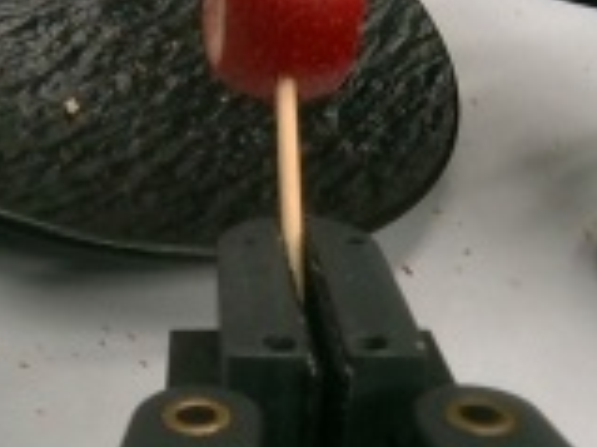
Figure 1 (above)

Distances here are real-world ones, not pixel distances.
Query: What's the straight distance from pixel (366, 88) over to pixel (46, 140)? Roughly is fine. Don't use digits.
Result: One hundred millimetres
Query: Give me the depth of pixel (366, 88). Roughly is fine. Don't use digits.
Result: Two hundred forty millimetres
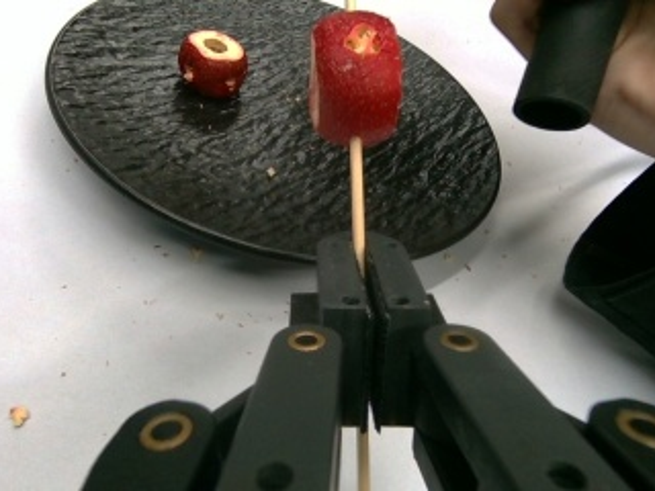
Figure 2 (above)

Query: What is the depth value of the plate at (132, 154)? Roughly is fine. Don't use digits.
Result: One hundred fifty-seven millimetres
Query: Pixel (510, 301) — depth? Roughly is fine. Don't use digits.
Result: One hundred ninety-two millimetres
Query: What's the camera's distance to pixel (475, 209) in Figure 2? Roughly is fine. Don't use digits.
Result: One hundred ninety millimetres
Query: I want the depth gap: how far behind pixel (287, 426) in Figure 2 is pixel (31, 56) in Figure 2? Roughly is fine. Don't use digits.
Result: One hundred forty-nine millimetres
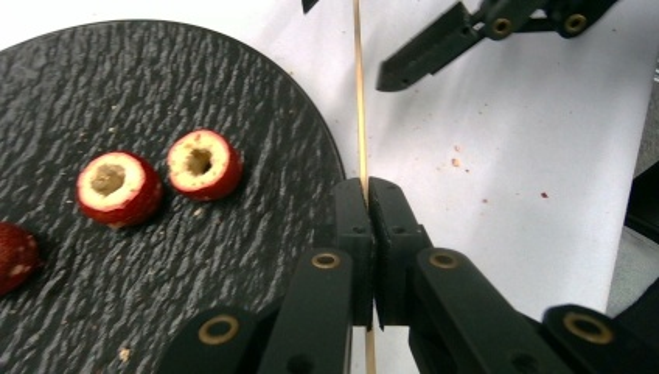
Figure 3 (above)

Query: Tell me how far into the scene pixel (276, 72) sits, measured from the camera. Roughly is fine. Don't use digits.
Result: One hundred fifty-eight millimetres
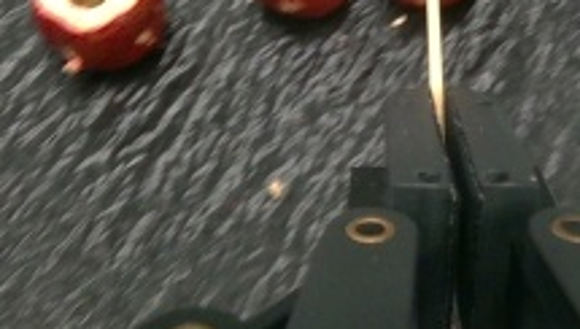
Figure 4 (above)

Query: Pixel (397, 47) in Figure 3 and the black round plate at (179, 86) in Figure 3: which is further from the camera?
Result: Pixel (397, 47) in Figure 3
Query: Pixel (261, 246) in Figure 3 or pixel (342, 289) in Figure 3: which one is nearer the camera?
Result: Pixel (342, 289) in Figure 3
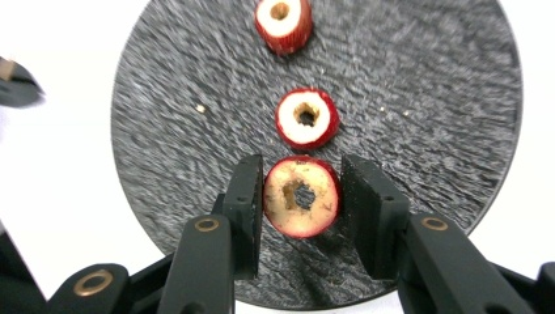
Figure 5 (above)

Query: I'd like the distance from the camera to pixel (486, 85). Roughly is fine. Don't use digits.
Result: One hundred twenty-five millimetres
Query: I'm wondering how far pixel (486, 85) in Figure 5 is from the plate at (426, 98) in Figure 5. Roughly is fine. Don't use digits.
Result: Twenty-four millimetres
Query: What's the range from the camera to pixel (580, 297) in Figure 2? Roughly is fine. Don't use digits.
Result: One hundred eighty-eight millimetres
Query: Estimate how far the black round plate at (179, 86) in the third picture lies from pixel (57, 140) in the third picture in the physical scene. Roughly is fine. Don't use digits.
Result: Sixty-one millimetres
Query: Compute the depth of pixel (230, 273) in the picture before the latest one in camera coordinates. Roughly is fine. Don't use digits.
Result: One hundred thirty-nine millimetres
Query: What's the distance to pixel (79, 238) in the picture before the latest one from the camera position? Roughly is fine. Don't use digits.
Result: One hundred forty-five millimetres
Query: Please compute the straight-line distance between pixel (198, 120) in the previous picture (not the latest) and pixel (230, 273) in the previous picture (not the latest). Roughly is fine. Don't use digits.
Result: Forty-two millimetres
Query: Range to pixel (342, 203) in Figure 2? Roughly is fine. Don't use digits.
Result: One hundred eighty-four millimetres
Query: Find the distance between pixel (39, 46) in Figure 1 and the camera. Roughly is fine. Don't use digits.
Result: Two hundred three millimetres
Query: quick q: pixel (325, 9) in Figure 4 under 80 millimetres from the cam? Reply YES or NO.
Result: NO
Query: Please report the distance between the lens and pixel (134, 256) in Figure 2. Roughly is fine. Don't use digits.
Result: One hundred fifty-three millimetres
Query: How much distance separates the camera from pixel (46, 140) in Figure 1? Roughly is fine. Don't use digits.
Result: One hundred seventy-seven millimetres
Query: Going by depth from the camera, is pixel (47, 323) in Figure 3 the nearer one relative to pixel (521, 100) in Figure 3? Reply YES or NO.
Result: YES
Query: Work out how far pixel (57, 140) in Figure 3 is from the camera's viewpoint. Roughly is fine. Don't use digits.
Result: One hundred fifty-eight millimetres
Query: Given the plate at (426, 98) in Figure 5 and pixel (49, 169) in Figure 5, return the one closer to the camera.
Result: The plate at (426, 98) in Figure 5
